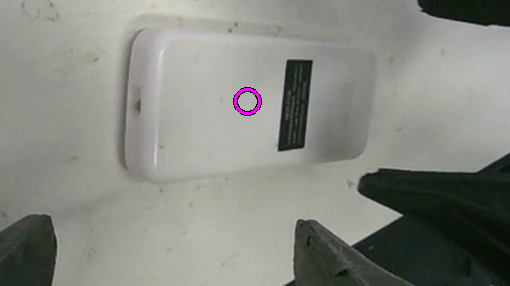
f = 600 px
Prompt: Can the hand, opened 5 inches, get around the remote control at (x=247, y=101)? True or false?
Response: true

